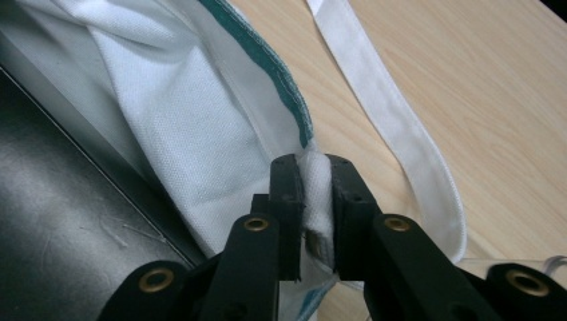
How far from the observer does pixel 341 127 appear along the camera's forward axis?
0.594 feet

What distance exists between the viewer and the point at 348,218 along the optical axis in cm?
7.4

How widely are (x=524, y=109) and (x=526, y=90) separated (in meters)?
0.018

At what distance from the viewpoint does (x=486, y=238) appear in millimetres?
180

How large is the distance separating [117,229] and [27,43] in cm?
10.2

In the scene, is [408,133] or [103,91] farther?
[408,133]

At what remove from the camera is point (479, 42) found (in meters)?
0.232

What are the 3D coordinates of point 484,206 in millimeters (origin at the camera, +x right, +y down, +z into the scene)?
(131, 30, 187)

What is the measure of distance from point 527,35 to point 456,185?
6.60 inches

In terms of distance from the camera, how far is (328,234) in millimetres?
79

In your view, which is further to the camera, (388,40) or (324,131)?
(388,40)

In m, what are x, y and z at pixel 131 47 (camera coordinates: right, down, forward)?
(-0.062, -0.046, 0.118)

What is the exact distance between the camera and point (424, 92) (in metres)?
0.204

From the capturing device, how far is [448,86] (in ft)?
0.692

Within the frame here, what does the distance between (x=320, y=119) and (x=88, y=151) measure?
123 mm

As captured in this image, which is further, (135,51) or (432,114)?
(432,114)

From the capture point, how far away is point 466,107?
0.209 metres
